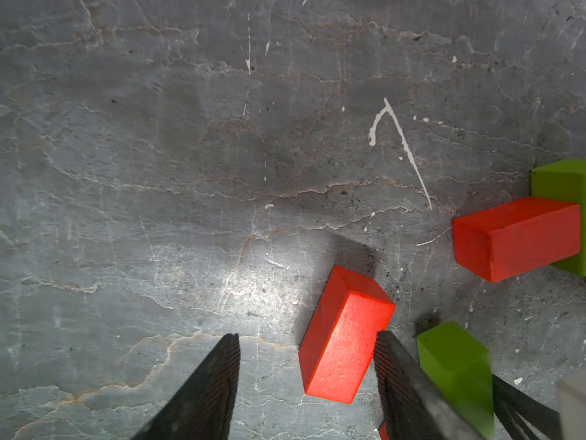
the point at (416, 182) vs the point at (357, 34) nearer camera - The point at (357, 34).
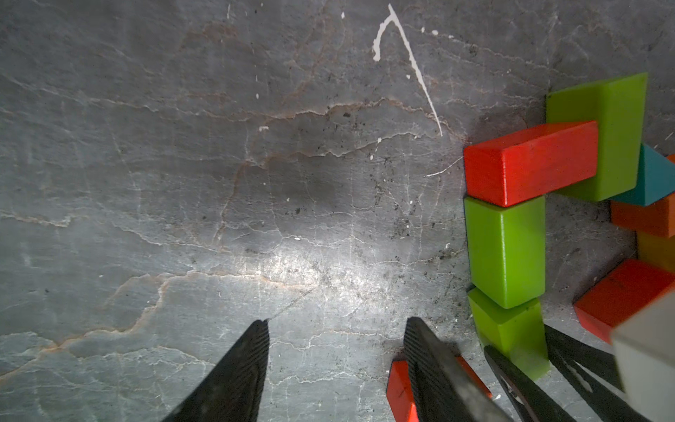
the point at (145, 213) vs the point at (531, 330) nearer camera - The point at (145, 213).
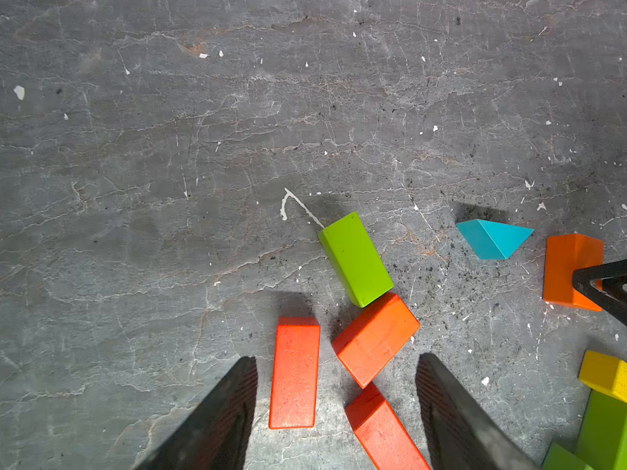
the point at (561, 104) vs the point at (238, 125) nearer camera - The point at (238, 125).
